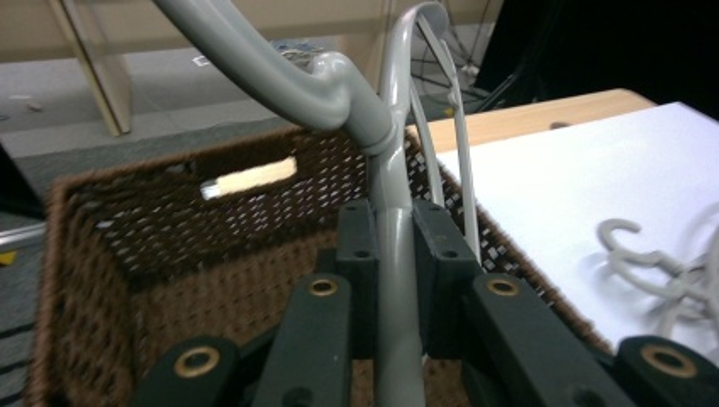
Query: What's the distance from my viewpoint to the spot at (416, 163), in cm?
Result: 31.0 cm
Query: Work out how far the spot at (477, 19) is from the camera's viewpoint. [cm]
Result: 167.3 cm
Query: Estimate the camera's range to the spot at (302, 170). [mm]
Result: 332 mm
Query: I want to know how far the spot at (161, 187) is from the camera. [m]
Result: 0.279 m
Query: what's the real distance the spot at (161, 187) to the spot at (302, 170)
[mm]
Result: 114 mm
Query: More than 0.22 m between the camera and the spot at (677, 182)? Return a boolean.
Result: true
